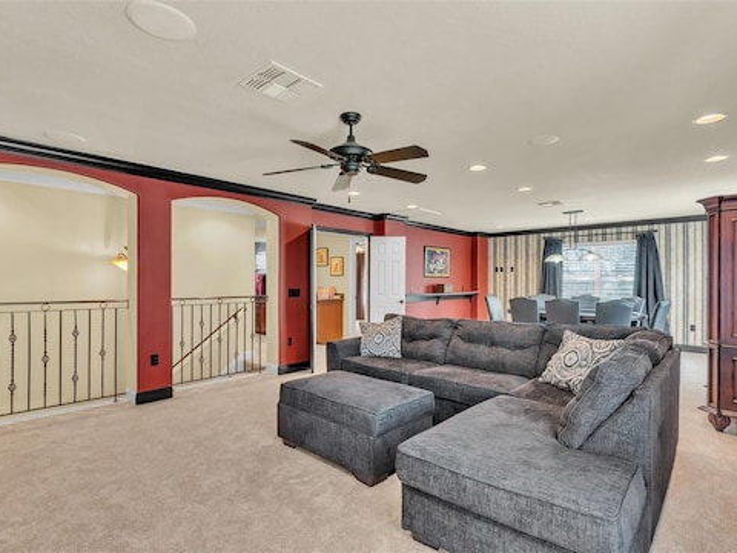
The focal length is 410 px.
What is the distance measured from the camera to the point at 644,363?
200cm

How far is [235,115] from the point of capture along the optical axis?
2940mm

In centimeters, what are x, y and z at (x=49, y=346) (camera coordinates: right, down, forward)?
(-415, 91, 549)

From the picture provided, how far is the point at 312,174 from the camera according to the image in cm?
452

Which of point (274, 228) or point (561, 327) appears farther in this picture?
point (274, 228)

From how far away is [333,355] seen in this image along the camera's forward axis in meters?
4.12

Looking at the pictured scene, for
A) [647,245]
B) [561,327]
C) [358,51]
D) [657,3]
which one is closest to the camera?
[657,3]

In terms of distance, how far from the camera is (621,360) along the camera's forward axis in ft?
6.22

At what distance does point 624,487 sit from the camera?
1.56 m

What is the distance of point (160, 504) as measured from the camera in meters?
2.35

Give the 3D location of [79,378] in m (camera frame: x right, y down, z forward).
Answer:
(-3.96, 1.40, 5.75)

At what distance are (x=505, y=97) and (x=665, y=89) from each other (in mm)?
941

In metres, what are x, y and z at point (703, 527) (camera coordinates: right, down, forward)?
(1.73, 1.29, 2.02)

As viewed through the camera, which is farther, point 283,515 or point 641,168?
point 641,168

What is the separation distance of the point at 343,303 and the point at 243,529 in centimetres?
618

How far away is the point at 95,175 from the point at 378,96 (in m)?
3.08

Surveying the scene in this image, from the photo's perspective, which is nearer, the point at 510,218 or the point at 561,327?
the point at 561,327

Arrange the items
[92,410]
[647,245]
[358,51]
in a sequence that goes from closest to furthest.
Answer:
[358,51]
[92,410]
[647,245]

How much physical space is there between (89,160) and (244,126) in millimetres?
1871

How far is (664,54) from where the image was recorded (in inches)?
79.5

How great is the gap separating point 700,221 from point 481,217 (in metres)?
3.84

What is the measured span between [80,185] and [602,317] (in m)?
6.93

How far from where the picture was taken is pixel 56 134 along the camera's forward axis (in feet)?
11.1
